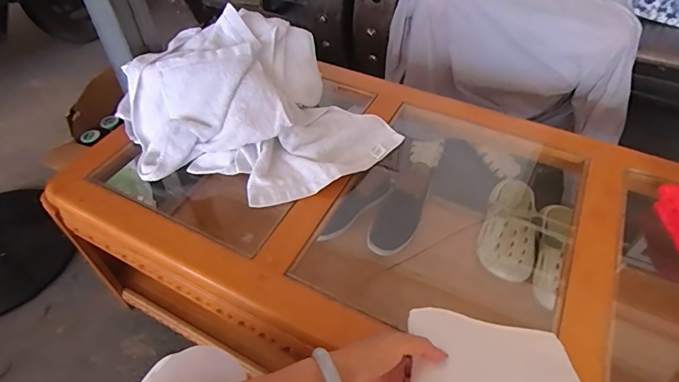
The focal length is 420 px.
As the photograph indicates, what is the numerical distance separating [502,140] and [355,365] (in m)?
0.97

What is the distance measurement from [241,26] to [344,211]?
0.48 m

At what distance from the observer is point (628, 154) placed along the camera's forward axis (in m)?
0.74

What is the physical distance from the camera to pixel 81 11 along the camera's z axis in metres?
1.78

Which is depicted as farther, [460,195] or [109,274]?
[460,195]

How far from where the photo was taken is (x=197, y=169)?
718 mm

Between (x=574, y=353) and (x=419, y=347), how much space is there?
23.6 centimetres

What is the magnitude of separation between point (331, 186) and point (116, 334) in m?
0.62

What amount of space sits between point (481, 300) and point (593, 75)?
1.963ft

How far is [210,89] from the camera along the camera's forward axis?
674 mm

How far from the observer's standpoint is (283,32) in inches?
31.46

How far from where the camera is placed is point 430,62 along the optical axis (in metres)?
1.14

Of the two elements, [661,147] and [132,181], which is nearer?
[132,181]

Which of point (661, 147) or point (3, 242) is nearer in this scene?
point (3, 242)

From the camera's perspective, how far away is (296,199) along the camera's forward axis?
0.67 metres

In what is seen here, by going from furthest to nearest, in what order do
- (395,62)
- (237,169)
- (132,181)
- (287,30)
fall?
(395,62) → (132,181) → (287,30) → (237,169)

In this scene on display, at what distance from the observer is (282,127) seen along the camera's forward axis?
0.69 m

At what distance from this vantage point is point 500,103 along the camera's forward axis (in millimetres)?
1198

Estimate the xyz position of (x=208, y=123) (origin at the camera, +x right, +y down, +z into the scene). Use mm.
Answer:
(-218, -113, 687)

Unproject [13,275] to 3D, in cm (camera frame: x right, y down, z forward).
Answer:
(-77.9, 20.3, 98.0)

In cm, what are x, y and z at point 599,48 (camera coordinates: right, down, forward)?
(59.5, -32.7, 97.5)

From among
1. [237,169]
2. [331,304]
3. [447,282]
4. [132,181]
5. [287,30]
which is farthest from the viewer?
[132,181]

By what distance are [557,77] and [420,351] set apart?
890 mm
